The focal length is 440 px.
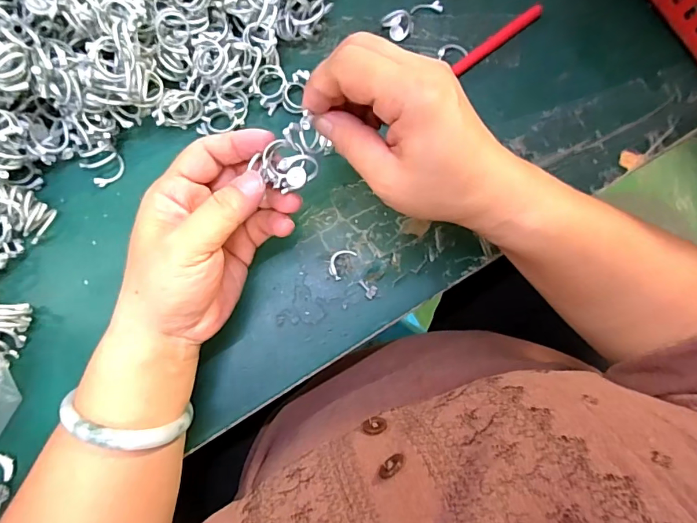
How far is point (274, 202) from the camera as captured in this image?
253 millimetres

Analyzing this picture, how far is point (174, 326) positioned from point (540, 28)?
337 millimetres

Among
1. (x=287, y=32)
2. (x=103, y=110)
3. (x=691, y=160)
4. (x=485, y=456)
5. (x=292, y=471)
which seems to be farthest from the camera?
(x=691, y=160)

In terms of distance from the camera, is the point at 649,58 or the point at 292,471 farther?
the point at 649,58

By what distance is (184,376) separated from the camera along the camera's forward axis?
24.8 centimetres

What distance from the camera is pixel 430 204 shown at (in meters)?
0.21

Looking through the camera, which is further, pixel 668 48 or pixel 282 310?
pixel 668 48

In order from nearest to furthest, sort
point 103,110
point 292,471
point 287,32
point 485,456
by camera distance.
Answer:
point 485,456
point 292,471
point 103,110
point 287,32

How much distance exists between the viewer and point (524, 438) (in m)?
0.18

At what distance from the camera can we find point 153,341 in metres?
0.23

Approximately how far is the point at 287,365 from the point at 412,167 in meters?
0.16

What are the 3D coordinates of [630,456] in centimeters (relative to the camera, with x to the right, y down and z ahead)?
(10.6, 7.4, 16.7)

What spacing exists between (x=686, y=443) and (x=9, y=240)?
38.8cm

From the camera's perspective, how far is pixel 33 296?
29.6cm

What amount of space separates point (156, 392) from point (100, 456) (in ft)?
0.12

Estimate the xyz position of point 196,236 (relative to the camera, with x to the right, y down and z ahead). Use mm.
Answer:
(-74, -12, 212)

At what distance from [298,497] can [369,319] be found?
0.13 meters

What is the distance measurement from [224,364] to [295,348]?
4.9cm

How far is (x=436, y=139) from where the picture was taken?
199mm

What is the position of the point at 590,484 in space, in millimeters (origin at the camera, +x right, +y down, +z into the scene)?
(87, 81, 160)

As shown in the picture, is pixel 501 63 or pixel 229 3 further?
pixel 501 63

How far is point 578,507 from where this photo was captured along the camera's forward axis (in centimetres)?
15.7

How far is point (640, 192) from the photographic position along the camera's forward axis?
109.9 centimetres
